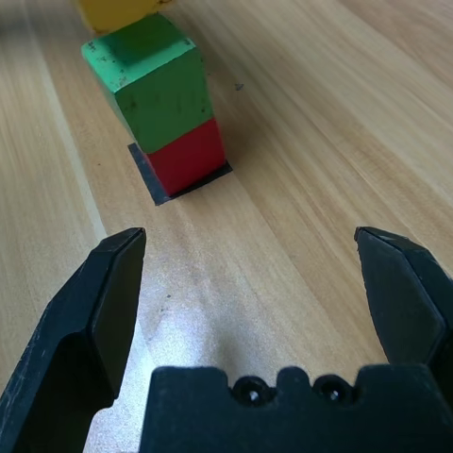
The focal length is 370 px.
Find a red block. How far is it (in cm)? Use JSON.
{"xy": [192, 156], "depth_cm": 19.5}
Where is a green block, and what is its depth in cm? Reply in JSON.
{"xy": [148, 70], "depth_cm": 14.6}
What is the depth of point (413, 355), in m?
0.09
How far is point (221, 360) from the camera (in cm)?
16.3
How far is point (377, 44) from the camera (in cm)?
24.5
